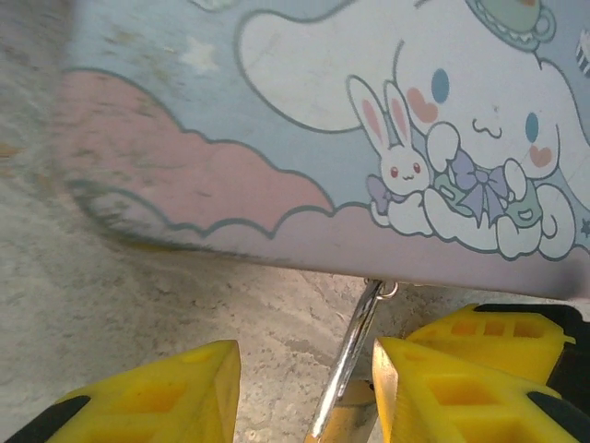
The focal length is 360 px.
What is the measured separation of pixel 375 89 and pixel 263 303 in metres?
0.093

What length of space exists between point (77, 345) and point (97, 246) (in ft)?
0.103

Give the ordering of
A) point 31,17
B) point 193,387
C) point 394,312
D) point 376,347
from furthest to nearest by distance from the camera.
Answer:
point 394,312 > point 31,17 > point 376,347 > point 193,387

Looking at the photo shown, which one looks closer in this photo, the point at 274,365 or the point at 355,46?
the point at 355,46

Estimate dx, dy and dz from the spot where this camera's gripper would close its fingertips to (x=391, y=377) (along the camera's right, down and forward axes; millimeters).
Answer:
(18, -3, -18)

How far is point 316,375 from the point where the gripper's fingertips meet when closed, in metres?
0.063

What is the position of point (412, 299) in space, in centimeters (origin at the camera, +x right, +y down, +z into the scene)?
(5.4, 3.7, 17.3)

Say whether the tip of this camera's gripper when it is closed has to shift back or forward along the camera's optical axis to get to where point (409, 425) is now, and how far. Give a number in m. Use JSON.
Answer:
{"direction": "back", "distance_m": 0.029}

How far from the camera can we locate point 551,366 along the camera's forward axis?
0.409 ft

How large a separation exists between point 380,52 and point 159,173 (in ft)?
0.173

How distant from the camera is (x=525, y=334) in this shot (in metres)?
0.142

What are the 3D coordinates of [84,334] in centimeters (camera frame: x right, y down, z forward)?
(-6.9, 3.6, 11.4)

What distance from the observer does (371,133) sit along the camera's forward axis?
0.075 metres

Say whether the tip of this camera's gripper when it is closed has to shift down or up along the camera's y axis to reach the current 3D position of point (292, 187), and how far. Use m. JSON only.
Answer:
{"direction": "up", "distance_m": 0.041}

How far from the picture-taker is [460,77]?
0.088 m

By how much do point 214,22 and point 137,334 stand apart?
4.00 inches

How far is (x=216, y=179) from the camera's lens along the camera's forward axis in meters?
0.060

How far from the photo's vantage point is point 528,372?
5.04 inches

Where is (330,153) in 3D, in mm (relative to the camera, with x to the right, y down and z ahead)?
(6, -13, 70)

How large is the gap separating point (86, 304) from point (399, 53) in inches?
4.56

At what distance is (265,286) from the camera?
14.1 cm

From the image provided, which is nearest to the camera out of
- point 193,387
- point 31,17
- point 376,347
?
point 193,387

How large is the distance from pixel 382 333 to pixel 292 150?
123 millimetres

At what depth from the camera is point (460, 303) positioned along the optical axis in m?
0.186

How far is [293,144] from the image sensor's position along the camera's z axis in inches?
2.63

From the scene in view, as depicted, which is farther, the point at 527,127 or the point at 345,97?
the point at 527,127

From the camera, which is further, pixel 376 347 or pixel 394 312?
pixel 394 312
